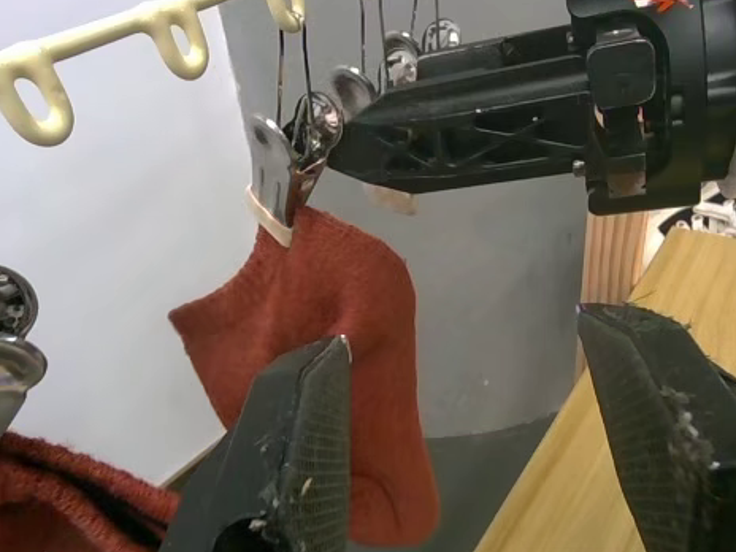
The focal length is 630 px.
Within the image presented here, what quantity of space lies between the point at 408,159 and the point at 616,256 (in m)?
0.350

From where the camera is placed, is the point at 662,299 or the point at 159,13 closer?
the point at 159,13

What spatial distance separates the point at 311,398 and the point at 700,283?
16.45 inches

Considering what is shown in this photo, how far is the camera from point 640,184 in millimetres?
151

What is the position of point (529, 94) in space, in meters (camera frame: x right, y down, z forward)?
(0.037, -0.041, 0.142)

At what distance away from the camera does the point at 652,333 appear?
0.081 m

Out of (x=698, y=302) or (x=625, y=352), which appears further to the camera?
(x=698, y=302)

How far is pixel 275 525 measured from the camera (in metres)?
0.065

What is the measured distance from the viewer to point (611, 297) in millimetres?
476

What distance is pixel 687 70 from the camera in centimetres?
13.2

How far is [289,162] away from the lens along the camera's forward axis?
0.527ft

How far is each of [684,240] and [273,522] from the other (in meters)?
0.487

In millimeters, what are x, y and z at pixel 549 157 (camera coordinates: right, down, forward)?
(43, -28, 149)

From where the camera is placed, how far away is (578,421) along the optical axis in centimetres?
35.2

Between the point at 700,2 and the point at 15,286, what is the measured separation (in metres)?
0.144

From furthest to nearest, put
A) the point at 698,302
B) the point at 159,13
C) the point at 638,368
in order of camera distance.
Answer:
1. the point at 698,302
2. the point at 159,13
3. the point at 638,368

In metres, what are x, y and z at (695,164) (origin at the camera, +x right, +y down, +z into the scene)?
(0.077, -0.026, 0.144)

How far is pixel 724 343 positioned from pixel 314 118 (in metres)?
0.324

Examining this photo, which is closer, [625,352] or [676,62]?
[625,352]

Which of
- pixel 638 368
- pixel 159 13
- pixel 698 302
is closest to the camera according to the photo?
pixel 638 368

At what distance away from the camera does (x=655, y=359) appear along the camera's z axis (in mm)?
76

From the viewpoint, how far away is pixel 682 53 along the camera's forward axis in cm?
13.1

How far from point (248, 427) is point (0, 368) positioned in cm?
6.3
